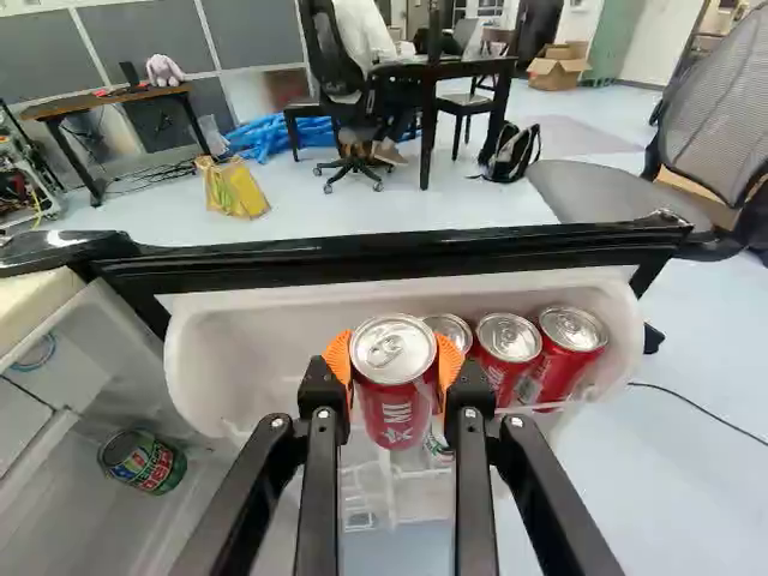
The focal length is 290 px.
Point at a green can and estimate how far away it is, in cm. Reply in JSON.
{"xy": [141, 463], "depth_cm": 37.6}
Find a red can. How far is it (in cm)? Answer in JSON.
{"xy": [393, 408], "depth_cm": 18.1}
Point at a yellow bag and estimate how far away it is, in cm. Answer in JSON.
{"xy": [234, 189], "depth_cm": 178.9}
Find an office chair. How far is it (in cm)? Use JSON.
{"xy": [709, 144], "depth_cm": 81.3}
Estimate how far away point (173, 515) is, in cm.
41.1
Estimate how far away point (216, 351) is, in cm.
23.8
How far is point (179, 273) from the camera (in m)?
0.214
